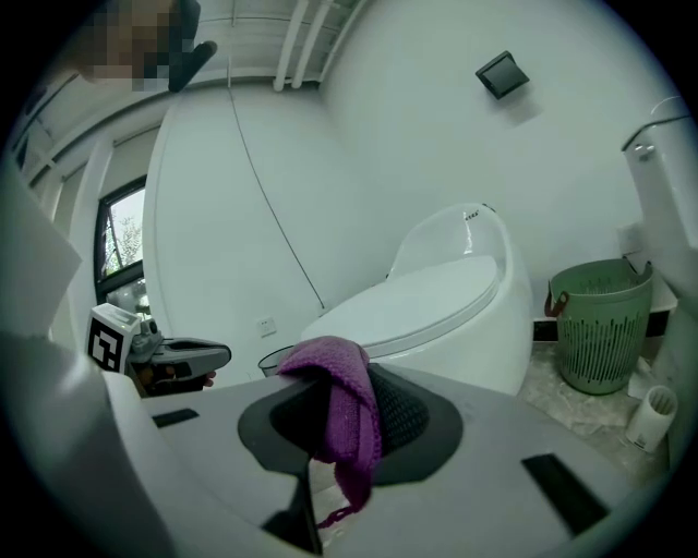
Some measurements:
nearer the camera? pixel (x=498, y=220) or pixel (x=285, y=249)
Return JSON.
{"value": "pixel (x=498, y=220)"}

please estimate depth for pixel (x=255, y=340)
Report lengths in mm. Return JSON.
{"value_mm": 785}

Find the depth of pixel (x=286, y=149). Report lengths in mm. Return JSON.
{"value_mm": 1008}

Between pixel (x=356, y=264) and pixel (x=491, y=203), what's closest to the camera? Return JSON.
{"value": "pixel (x=491, y=203)"}

